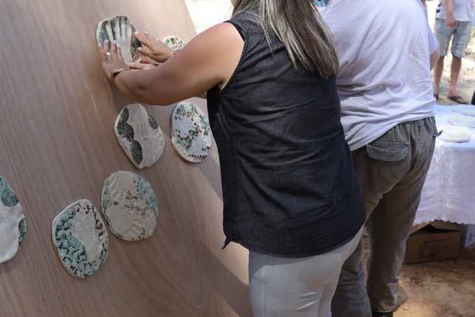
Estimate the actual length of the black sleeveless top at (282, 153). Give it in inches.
Roughly 26.1 in

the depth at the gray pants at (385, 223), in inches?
Roughly 101.3 in

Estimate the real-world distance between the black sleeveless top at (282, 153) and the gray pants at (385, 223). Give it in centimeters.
Roughly 95.6 cm

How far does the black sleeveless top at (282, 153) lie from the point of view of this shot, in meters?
Roughly 1.760 m

